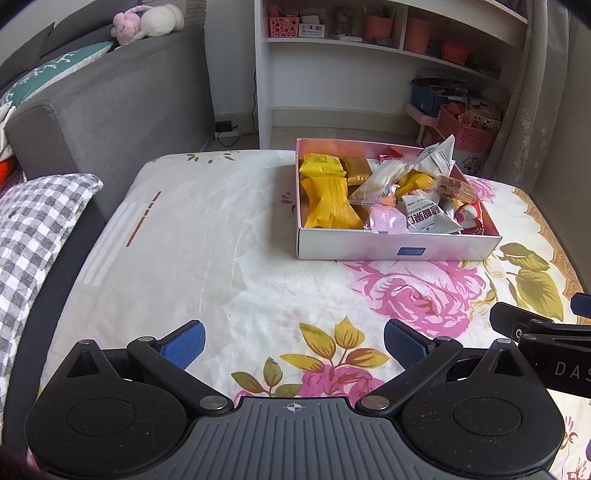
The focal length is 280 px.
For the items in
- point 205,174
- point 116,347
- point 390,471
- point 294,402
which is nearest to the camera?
point 390,471

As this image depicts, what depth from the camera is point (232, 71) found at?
93.2 centimetres

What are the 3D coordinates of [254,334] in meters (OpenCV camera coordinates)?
(-0.039, 0.074, 0.249)

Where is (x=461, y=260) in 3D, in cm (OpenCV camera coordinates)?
(20.8, 0.6, 30.1)

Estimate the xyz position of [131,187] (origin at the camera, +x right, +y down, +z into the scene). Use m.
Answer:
(-0.281, -0.116, 0.401)

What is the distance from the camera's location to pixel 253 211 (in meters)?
0.353

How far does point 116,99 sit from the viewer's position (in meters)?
0.404

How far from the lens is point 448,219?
0.895 feet

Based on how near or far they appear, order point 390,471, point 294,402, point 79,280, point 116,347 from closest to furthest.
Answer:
point 390,471 → point 294,402 → point 116,347 → point 79,280

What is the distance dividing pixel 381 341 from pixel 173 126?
0.772 m

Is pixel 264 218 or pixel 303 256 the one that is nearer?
pixel 303 256

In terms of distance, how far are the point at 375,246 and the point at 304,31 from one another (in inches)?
36.76

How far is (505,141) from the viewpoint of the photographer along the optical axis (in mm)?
672

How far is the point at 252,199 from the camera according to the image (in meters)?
0.367

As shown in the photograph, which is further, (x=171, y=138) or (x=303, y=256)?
(x=171, y=138)

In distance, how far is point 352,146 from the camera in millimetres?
399

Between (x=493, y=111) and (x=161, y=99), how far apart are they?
1089mm

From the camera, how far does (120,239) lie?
32.0 centimetres

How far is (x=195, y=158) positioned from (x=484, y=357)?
482 millimetres

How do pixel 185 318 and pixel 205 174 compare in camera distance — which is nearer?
pixel 185 318

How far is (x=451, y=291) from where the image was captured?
0.276 meters

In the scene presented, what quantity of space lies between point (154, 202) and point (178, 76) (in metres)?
0.560

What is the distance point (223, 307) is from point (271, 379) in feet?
0.286
